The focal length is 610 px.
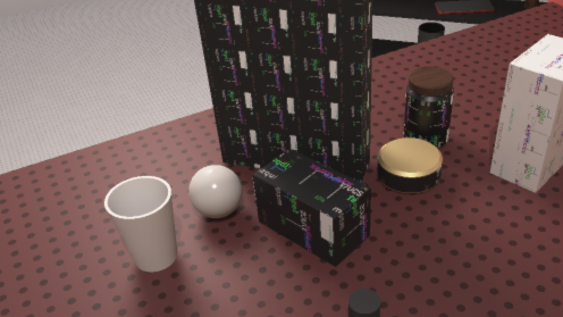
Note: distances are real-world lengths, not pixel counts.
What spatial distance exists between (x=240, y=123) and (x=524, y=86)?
0.361 meters

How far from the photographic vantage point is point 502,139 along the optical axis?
2.528 ft

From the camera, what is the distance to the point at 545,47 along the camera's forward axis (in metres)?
0.738

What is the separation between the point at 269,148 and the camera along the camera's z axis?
2.727 ft

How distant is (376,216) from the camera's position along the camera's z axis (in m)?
0.761

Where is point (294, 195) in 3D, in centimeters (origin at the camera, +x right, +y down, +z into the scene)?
(1.5, 4.2, 68.7)

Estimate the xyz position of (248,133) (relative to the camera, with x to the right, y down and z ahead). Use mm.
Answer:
(-44, -33, 828)

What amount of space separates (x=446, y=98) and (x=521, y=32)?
419 mm

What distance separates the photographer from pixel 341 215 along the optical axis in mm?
660

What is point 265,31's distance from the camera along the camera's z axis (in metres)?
0.726

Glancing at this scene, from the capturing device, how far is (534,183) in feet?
2.513

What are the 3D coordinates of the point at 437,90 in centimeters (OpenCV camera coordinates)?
(20.6, -9.0, 80.2)

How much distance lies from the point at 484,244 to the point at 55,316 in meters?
0.495

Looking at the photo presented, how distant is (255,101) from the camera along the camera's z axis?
0.792 meters

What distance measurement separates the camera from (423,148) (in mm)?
809
